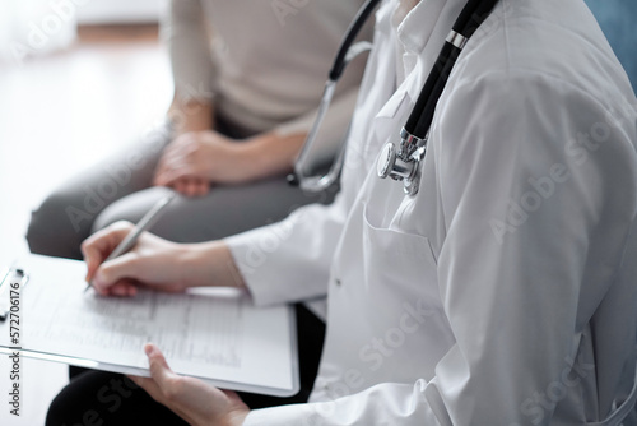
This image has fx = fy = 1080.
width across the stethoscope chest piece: 41 mm
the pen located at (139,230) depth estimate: 1113 mm
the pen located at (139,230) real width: 9 mm
